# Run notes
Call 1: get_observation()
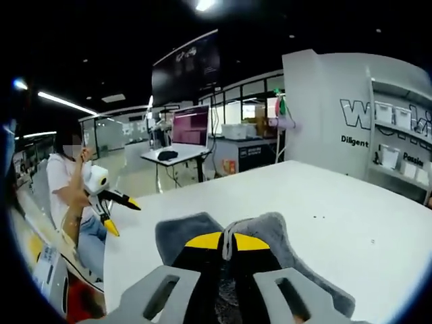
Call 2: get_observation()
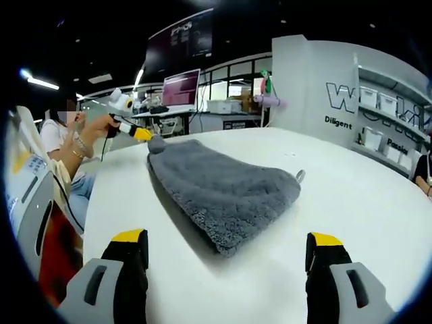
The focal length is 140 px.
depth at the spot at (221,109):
2.29m
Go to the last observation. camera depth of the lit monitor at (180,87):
0.76m
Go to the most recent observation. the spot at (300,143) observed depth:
0.65m
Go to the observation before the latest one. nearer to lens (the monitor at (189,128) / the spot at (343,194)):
the spot at (343,194)
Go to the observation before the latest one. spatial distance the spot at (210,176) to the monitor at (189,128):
1.74m
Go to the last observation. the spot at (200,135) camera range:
0.71m
